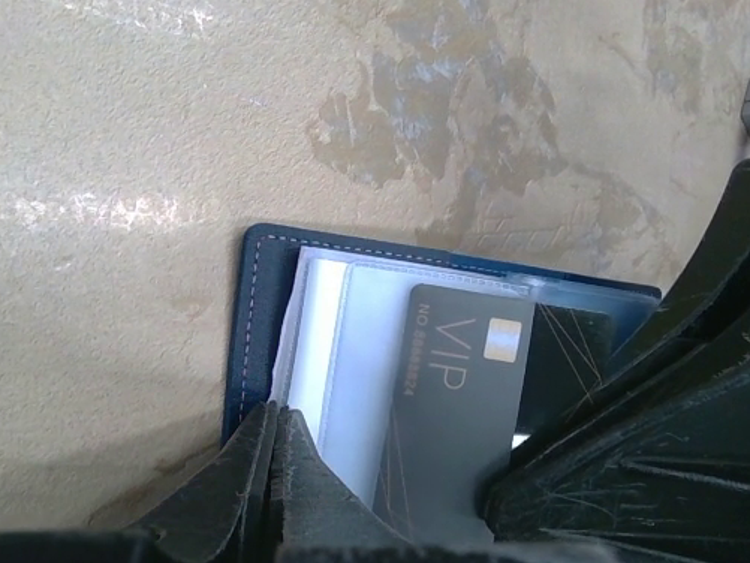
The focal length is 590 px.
[request] To approach the black VIP card at pixel (x=455, y=397) from its side facing toward the gripper, should you come in from the right or left, in the camera's view?
[A] right [B] left
[reply] [B]
[request] If the black VIP card at pixel (x=455, y=397) were removed, would the number of items to the right of the gripper, from the camera's view, go down?
[A] no [B] yes
[reply] [B]
